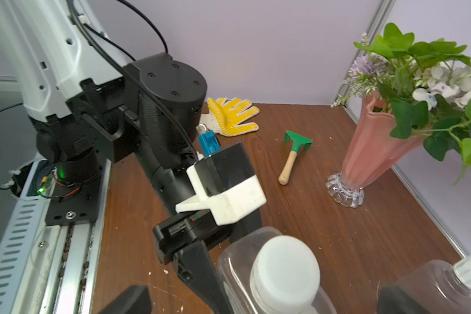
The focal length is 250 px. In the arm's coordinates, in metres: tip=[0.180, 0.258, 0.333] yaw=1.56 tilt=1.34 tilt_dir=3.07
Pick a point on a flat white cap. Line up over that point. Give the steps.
Flat white cap: pixel (286, 271)
Going straight down, the gripper lands: below the picture
Gap right in the picture ≈ 0.026 m
Gap up in the picture ≈ 0.028 m
Picture right, in the arm's axes = (cos(yaw), sin(yaw)) = (cos(1.56), sin(1.56)) = (0.011, 1.000)
Picture up, in the arm's axes = (-sin(yaw), cos(yaw)) = (-1.000, 0.011)
Move = gap right × picture right + gap up × picture up = 0.026 × (0.011, 1.000) + 0.028 × (-1.000, 0.011) = (-0.028, 0.026) m
Goal = tip + move = (0.180, 0.258) + (-0.028, 0.026) = (0.152, 0.284) m
Length of the move = √((-0.028)² + 0.026²) = 0.038 m
Lined up before the move (within 0.02 m)? 0.038 ≥ 0.02, so no
